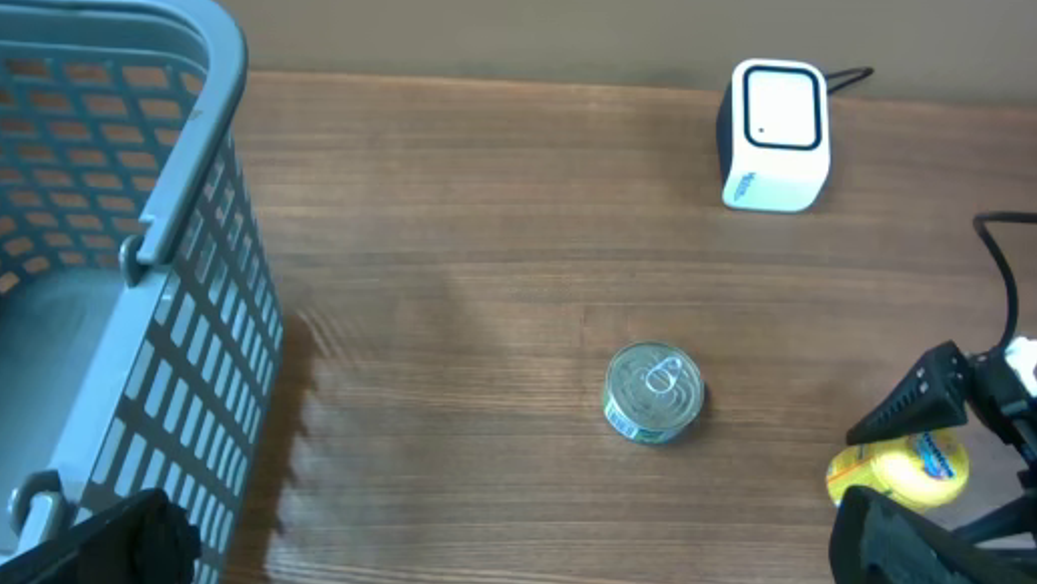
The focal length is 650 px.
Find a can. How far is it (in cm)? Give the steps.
Location: (652, 398)
Endpoints: (653, 342), (653, 442)
Size in the image = 442 − 342 = 100 px
Actual size ≈ 7.8 cm
Depth = focal length × actual size / size in the image = 650 × 7.8 / 100 = 50.7 cm
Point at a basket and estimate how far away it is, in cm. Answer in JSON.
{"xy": [73, 308], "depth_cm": 52.4}
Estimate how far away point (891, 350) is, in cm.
55.6
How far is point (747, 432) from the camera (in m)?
0.515
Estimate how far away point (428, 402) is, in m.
0.522
